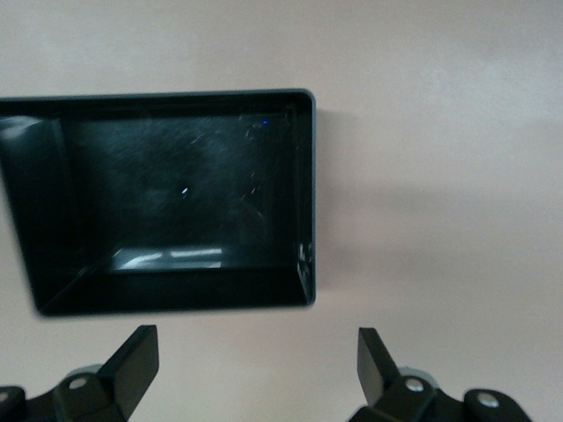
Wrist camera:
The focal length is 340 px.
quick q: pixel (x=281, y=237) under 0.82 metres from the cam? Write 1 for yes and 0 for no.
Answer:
1
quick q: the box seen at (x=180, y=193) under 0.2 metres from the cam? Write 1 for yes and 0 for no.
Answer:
0
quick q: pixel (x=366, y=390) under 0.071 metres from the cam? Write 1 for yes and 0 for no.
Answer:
0
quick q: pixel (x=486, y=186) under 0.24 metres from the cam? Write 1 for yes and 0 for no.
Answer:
0
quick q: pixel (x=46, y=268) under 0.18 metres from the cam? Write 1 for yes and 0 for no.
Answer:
0
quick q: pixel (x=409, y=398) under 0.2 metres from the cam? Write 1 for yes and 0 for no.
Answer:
1
